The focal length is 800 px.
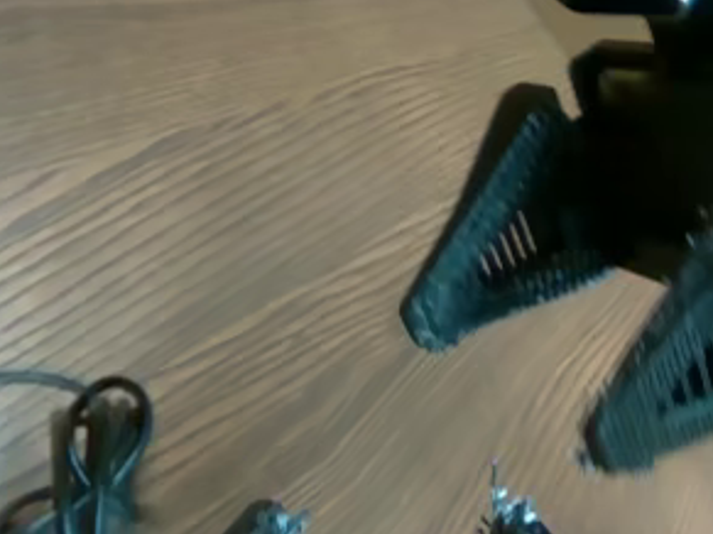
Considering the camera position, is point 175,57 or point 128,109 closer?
point 128,109

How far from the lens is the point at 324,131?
0.587 metres

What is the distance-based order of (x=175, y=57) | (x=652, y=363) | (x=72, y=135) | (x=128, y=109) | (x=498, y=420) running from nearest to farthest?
(x=652, y=363)
(x=72, y=135)
(x=128, y=109)
(x=175, y=57)
(x=498, y=420)

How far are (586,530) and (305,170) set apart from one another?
328 millimetres

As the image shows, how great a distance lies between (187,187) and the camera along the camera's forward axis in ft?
1.581

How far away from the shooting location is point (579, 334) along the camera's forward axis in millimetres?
681

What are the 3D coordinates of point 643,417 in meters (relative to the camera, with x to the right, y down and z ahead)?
(0.058, 0.031, 0.159)

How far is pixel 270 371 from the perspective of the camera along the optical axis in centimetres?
45.8

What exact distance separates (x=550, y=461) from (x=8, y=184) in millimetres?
403

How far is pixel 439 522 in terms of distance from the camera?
19.04 inches

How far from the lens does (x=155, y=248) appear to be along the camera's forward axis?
1.467 ft

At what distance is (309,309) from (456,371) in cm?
12.6

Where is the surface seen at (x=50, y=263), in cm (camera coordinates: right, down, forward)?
(-15.1, -0.2, 40.3)

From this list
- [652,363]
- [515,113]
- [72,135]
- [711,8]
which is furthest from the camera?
[72,135]

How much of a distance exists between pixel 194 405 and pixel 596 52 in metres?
0.277

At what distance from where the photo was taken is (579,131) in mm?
230

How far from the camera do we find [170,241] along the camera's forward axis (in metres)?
0.456

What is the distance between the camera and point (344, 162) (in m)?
0.585

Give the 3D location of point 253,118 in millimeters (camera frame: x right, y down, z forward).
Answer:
(-69, -101, 546)

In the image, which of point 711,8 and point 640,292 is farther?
point 640,292

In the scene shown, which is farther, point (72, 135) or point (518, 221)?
point (72, 135)

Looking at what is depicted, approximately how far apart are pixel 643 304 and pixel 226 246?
47.3 cm

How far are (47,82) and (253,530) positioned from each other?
0.424 metres
